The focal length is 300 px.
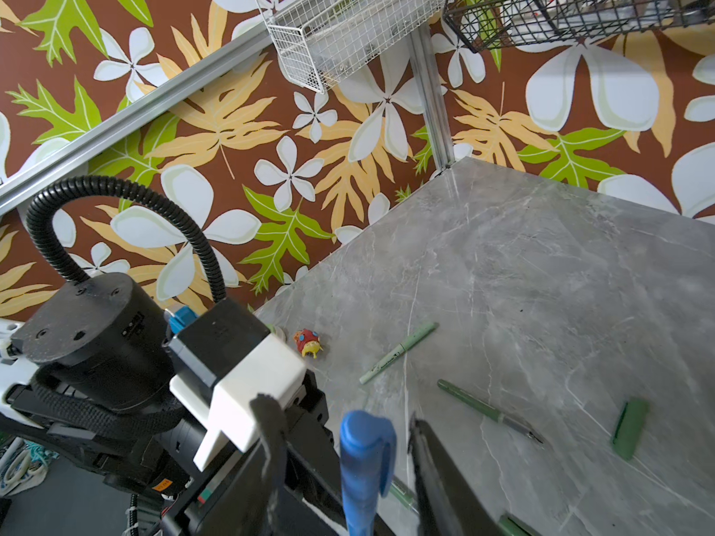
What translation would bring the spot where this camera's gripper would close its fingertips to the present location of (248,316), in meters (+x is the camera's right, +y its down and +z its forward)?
(-0.041, -0.031, 0.030)

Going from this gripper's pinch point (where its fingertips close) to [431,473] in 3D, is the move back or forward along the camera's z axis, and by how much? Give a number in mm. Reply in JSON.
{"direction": "back", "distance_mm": 22}

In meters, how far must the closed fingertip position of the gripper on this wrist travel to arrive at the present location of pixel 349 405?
0.372

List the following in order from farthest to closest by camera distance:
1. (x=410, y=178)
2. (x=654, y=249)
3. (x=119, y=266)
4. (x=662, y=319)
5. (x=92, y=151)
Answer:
(x=410, y=178)
(x=119, y=266)
(x=92, y=151)
(x=654, y=249)
(x=662, y=319)

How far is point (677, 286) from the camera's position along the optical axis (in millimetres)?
376

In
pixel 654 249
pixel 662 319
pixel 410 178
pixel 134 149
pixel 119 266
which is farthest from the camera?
pixel 410 178

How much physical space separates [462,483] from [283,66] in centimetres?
63.9

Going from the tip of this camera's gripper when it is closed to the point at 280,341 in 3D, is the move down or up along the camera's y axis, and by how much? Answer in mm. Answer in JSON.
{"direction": "up", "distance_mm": 22}

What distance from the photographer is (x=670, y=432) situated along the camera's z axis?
0.973 feet

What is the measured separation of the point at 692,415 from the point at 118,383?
18.62 inches

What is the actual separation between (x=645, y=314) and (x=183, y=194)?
2.373ft

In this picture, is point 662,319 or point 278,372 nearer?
point 278,372

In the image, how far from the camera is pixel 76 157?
1.464 ft

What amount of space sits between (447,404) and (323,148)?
1.710 feet

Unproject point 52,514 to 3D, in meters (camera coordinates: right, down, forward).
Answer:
(-0.553, 0.416, 0.522)

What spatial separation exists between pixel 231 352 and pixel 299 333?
1.414 ft

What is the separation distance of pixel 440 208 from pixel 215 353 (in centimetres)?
61.1

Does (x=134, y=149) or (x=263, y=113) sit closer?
(x=134, y=149)

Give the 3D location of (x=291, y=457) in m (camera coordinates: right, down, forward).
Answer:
(-0.037, 0.098, 0.165)

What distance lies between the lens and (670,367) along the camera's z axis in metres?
0.328

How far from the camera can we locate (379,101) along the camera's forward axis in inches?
26.41

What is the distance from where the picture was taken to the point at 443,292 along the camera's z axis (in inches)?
19.99

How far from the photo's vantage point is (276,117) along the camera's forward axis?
58.5 centimetres

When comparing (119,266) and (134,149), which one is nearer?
(134,149)

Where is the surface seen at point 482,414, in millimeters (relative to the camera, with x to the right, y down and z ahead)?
(148, 163, 367)

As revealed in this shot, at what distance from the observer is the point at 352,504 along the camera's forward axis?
105mm

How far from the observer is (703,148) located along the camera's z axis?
0.379 metres
